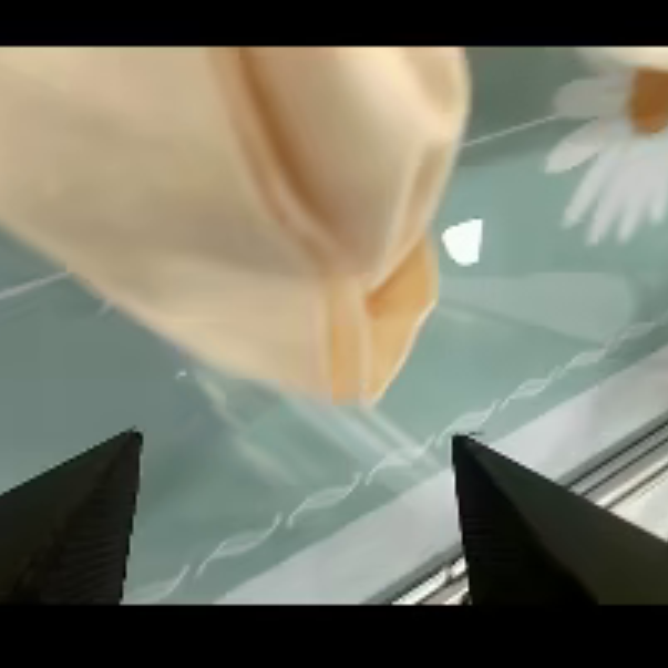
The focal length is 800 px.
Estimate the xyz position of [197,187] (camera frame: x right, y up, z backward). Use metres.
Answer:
(-0.035, 0.037, -0.203)

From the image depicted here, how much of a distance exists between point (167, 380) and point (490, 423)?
15.5cm

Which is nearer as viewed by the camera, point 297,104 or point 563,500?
point 563,500

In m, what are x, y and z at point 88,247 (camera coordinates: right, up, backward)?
(-0.059, 0.021, -0.191)

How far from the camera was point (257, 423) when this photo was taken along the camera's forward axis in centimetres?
24.9

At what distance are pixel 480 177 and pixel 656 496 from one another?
0.861 feet

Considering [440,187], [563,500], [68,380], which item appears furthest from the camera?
[440,187]

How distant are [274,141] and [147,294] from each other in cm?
5.2

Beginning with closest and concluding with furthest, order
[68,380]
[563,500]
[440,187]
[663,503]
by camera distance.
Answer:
[563,500] < [68,380] < [440,187] < [663,503]

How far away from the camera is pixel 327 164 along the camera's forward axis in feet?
0.740

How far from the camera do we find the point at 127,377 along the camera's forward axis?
0.213 metres

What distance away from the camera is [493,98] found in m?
0.254

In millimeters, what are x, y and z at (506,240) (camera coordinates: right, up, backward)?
(62, 33, -287)

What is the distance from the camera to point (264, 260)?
0.225 metres

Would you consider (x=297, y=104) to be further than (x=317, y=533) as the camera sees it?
No

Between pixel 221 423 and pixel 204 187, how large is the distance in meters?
0.073

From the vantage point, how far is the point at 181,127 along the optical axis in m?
0.195

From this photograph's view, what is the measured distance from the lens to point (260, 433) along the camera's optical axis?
0.251 meters

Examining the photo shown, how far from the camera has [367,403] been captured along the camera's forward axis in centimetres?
27.7

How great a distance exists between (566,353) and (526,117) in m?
0.114

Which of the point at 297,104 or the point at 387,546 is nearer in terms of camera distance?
the point at 297,104

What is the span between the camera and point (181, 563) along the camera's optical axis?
25.2 cm

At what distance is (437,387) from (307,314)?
75 millimetres
